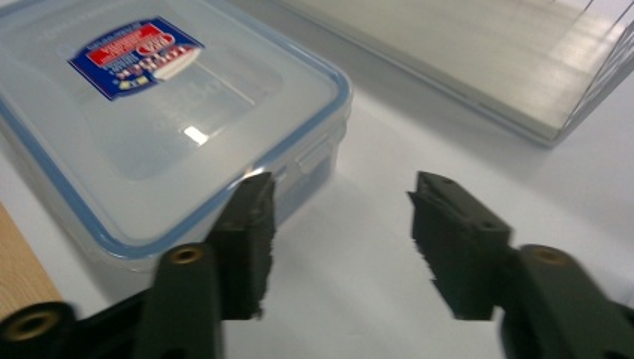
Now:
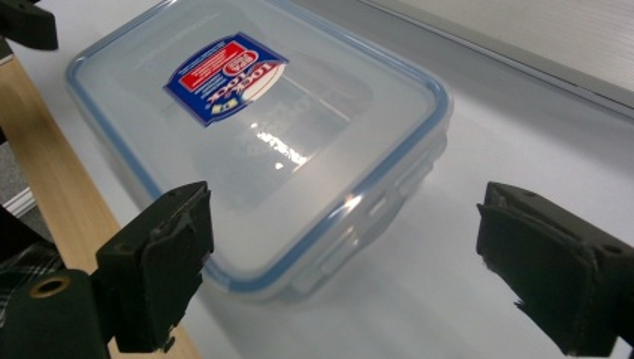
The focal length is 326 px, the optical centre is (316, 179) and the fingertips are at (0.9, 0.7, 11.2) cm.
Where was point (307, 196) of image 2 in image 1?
[209, 169]
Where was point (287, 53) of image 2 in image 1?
[203, 39]
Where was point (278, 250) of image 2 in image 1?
[175, 219]
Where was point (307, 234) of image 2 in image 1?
[204, 203]
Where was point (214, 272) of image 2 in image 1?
[105, 242]
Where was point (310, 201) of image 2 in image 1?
[211, 173]
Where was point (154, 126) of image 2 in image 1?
[53, 98]
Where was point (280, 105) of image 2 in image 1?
[190, 86]
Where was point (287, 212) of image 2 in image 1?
[187, 183]
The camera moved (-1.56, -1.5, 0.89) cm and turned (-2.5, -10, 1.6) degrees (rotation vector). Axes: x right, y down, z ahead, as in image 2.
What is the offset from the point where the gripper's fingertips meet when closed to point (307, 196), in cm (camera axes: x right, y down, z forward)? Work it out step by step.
Match in image 1: (209, 169)
Lens distortion: small
Without the rotation = (209, 169) rotated by (2.5, 10, -1.6) degrees = (269, 157)
Disparity in y = 157 - 196 = -39 px
Pixels from centre = 157 - 179 = -22 px
Depth = (focal length · move down - pixels from centre · move ahead) / disparity = (326 · (-1.5) - (-22) · 0.89) / (-39) = (-489 - (-19.58)) / (-39) = -469.42 / (-39) = 12.0 cm
Right of the camera = (x - centre x) · depth / focal length = (307 - 316) · 12.0 / 326 = -0.3 cm
Down from the camera = (y - centre y) · depth / focal length = (196 - 179) · 12.0 / 326 = 0.6 cm
Offset = (right, down, depth) - fingertips = (-0.3, 0.6, 12.0) - (0.9, 0.7, 11.2) = (-1.2, -0.1, 0.8) cm
Between the fingers? maybe
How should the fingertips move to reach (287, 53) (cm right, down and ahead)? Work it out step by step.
Match in image 1: (203, 39)
Lens distortion: small
Without the rotation = (203, 39) rotated by (2.5, 10, -1.6) degrees = (258, 31)
Disparity in x = 258 - 287 = -29 px
Pixels from centre = 258 - 316 = -58 px
Depth = (focal length · move right - pixels from centre · move ahead) / disparity = (326 · (-1.56) - (-58) · 0.89) / (-29) = (-508.56 - (-51.62)) / (-29) = -456.94 / (-29) = 15.8 cm
Right of the camera = (x - centre x) · depth / focal length = (287 - 316) · 15.8 / 326 = -1.4 cm
Down from the camera = (y - centre y) · depth / focal length = (53 - 179) · 15.8 / 326 = -6.1 cm
Offset = (right, down, depth) - fingertips = (-1.4, -6.1, 15.8) - (0.9, 0.7, 11.2) = (-2.3, -6.8, 4.6) cm
Between the fingers? no
